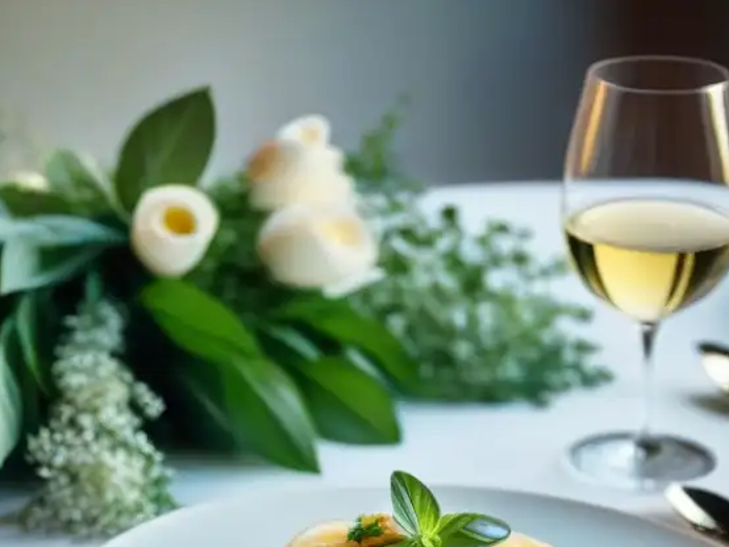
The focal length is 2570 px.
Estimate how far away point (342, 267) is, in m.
1.214
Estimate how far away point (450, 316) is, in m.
1.290
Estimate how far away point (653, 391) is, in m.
1.289
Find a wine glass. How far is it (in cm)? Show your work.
Position in the image: (650, 221)
Edge pixels: (638, 488), (663, 55)
Apparent span = sqrt((663 - 638)**2 + (488 - 55)**2) = 434 px
True span ~ 19.4 cm
Depth = focal length * true span / apparent span = 2570 * 19.4 / 434 = 114.9 cm
